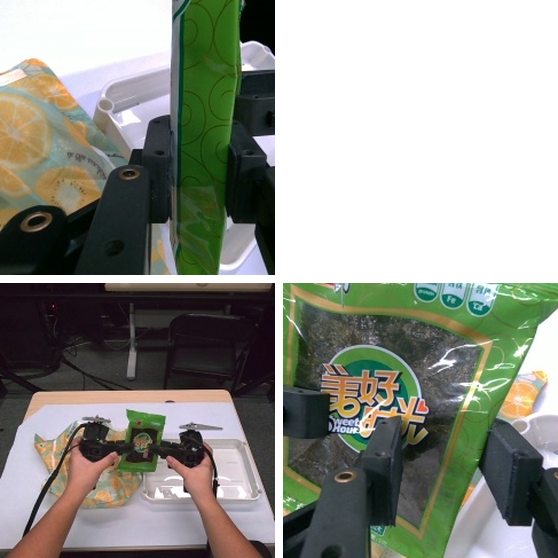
Of the bag near (203,115) and pixel (63,84), nearest the camera position is the bag near (203,115).
distance from pixel (189,133) to the bag near (203,115) is roughly 0.3 inches
Comparing how far pixel (191,145) and pixel (155,87) are from the camera, the nearer is pixel (191,145).
